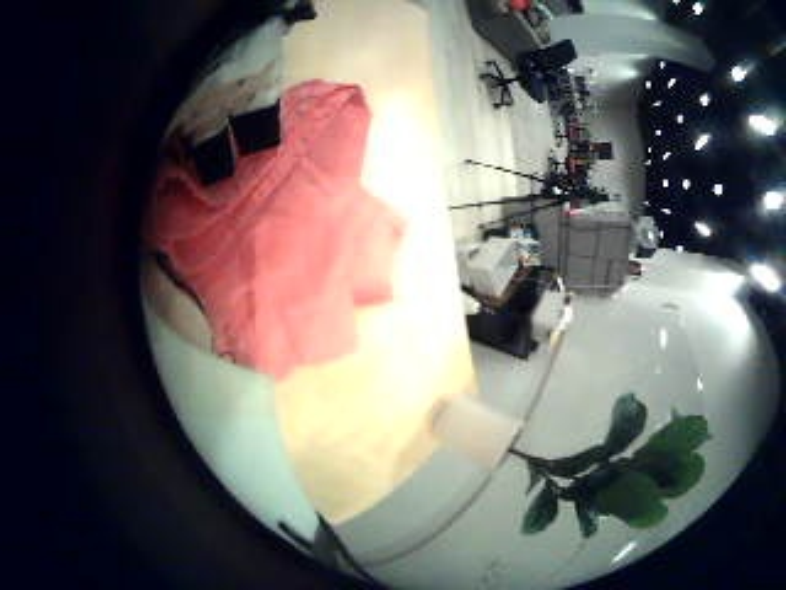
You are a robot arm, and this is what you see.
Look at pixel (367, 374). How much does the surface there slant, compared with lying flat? 0°
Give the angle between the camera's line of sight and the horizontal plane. 55°
